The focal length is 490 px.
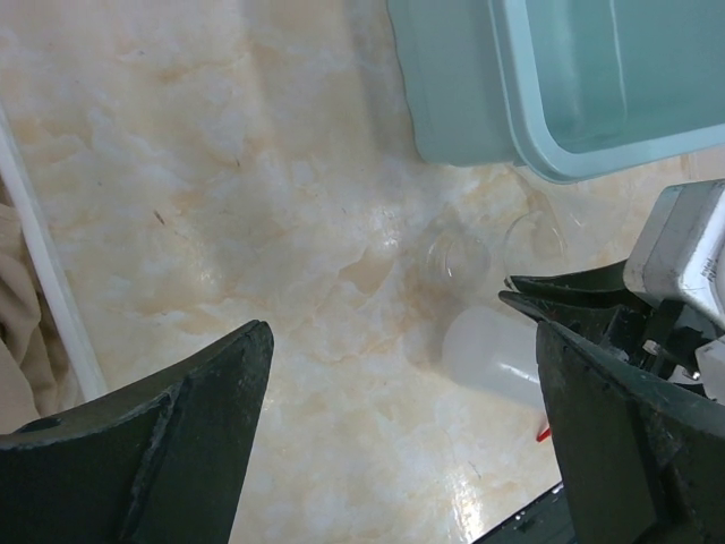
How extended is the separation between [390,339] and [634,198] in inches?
10.95

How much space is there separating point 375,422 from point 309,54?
0.254 meters

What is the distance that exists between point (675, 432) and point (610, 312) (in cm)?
15.6

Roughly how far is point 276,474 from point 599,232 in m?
0.334

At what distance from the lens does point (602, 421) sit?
0.095 m

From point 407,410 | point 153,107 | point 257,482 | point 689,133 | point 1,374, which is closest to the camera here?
point 1,374

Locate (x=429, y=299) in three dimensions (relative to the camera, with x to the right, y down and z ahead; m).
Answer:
(0.051, 0.021, 0.363)

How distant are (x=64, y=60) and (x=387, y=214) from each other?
0.670 feet

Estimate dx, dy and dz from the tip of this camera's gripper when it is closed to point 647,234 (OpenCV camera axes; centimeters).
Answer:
(8.5, -3.2, 1.0)

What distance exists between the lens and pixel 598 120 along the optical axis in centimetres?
38.9

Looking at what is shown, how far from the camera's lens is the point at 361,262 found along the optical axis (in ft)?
1.118

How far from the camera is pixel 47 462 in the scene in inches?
2.36

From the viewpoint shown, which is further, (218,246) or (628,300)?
(218,246)

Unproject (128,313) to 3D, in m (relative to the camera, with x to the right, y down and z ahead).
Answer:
(-0.132, 0.023, 0.289)

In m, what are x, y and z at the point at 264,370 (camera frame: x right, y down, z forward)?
(-0.028, 0.029, 0.145)

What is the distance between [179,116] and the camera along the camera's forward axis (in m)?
0.292

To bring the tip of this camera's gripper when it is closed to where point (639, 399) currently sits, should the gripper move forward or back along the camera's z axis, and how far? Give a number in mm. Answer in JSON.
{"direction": "back", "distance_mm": 66}

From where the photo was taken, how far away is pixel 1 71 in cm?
26.0

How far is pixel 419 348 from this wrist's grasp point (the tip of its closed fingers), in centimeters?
21.9

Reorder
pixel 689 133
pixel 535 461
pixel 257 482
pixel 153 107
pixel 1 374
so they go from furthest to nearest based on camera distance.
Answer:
1. pixel 535 461
2. pixel 257 482
3. pixel 153 107
4. pixel 689 133
5. pixel 1 374

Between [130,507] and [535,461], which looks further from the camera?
[535,461]

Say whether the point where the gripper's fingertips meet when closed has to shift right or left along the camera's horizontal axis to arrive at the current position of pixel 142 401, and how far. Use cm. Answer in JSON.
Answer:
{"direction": "left", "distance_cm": 5.1}

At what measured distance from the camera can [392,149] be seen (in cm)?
34.4

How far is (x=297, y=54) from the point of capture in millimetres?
315

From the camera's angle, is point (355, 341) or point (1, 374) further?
point (355, 341)

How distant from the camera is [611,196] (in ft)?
1.406

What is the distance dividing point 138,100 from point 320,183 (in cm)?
11.3
